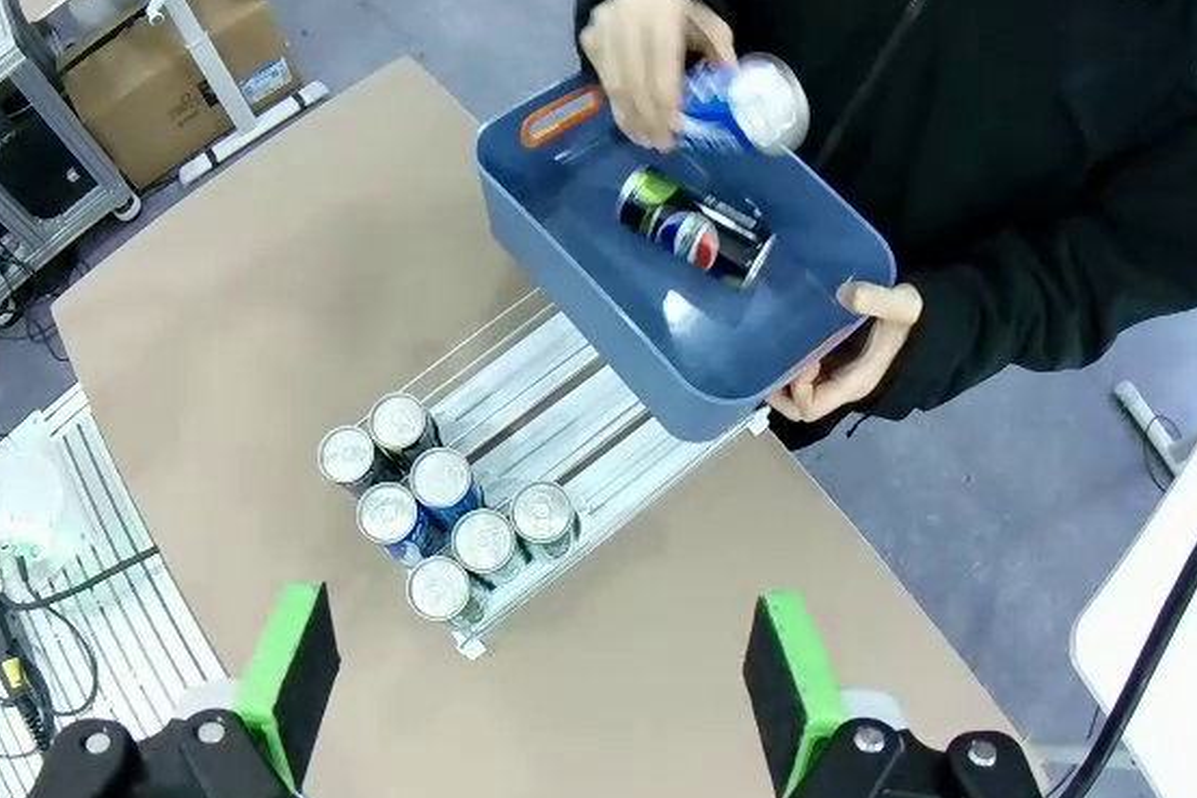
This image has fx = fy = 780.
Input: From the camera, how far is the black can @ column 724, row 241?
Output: About 569mm.
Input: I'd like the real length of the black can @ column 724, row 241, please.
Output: About 124mm.
